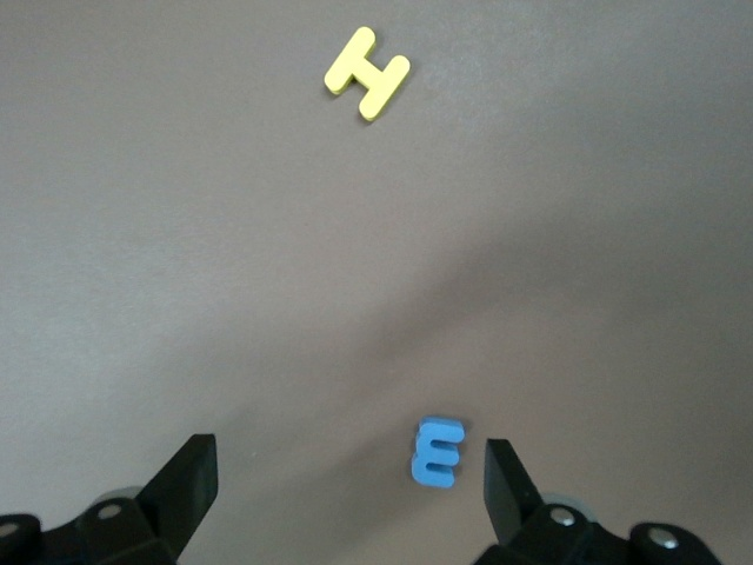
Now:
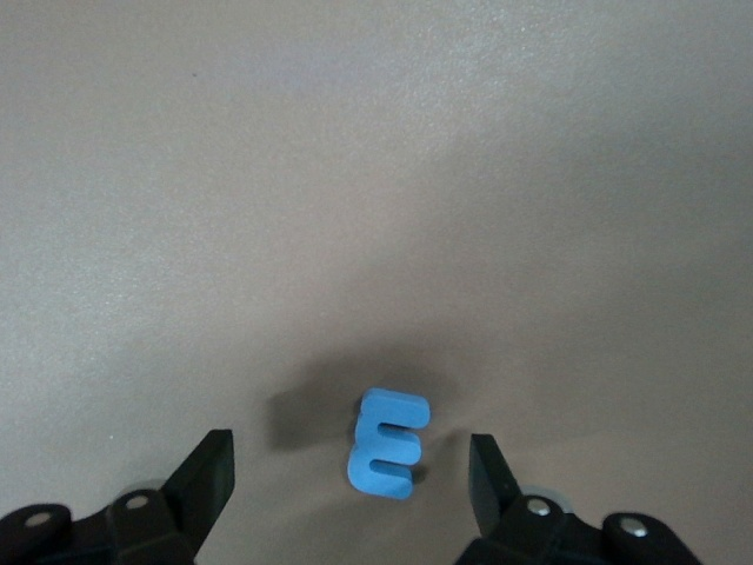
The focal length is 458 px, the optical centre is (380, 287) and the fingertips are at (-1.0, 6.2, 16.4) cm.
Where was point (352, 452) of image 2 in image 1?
[413, 458]
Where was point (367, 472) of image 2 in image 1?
[424, 471]
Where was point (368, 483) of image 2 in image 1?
[425, 478]
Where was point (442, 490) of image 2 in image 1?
[475, 481]
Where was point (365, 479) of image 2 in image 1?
[423, 476]
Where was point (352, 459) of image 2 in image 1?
[414, 463]
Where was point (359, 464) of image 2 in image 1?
[419, 466]
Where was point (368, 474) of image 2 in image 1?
[425, 473]
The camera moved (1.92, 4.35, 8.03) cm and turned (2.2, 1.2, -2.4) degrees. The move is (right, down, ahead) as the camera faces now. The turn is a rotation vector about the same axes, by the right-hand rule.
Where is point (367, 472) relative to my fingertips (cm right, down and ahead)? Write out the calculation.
In image 1: (424, 471)
Lens distortion: small
With the camera's turn undone = (424, 471) rotated by (-2.2, -1.2, 2.4) degrees = (407, 493)
Disparity in x = 407 − 367 = 40 px
Pixels from centre = 407 − 380 = 27 px
Depth = (focal length × move right − pixels from centre × move ahead) ÷ disparity = (458 × 1.92 − 27 × 8.03) ÷ 40 = (879.36 − 216.81) ÷ 40 = 662.55 ÷ 40 = 16.6 cm
Right of the camera = (x − centre x) × depth ÷ focal length = (367 − 380) × 16.6 ÷ 458 = -0.5 cm
Down from the camera = (y − centre y) × depth ÷ focal length = (472 − 287) × 16.6 ÷ 458 = 6.7 cm
From the fingertips = (right, down, depth) − fingertips = (-0.5, 6.7, 16.6) − (-1.0, 6.2, 16.4) = (0.5, 0.5, 0.2) cm
Between the fingers? yes
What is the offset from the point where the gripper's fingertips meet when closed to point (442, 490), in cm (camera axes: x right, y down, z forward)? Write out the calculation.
In image 1: (475, 481)
Lens distortion: small
With the camera's turn undone = (475, 481) rotated by (-2.2, -1.2, 2.4) degrees = (458, 505)
Disparity in x = 458 − 442 = 16 px
Pixels from centre = 458 − 380 = 78 px
Depth = (focal length × move right − pixels from centre × move ahead) ÷ disparity = (458 × 1.92 − 78 × 8.03) ÷ 16 = (879.36 − 626.34) ÷ 16 = 253.02 ÷ 16 = 15.8 cm
Right of the camera = (x − centre x) × depth ÷ focal length = (442 − 380) × 15.8 ÷ 458 = 2.1 cm
Down from the camera = (y − centre y) × depth ÷ focal length = (490 − 287) × 15.8 ÷ 458 = 7.0 cm
From the fingertips = (right, down, depth) − fingertips = (2.1, 7.0, 15.8) − (-1.0, 6.2, 16.4) = (3.1, 0.8, -0.6) cm
Between the fingers? maybe
